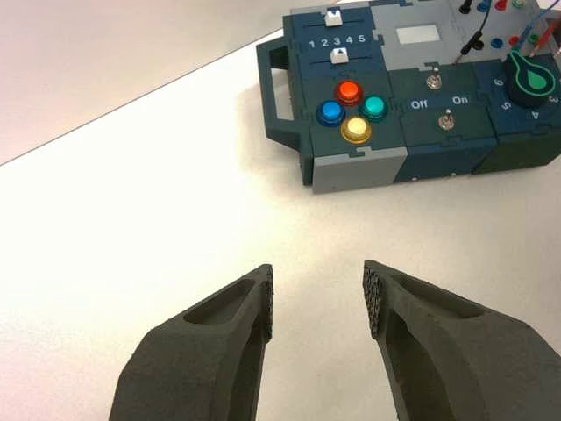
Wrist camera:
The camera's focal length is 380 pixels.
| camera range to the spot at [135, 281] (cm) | 45.2 |
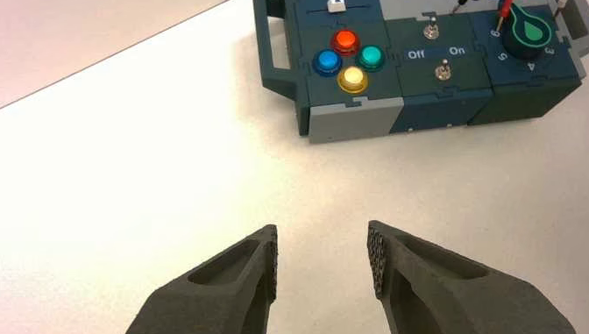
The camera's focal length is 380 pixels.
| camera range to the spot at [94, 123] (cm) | 48.9 |
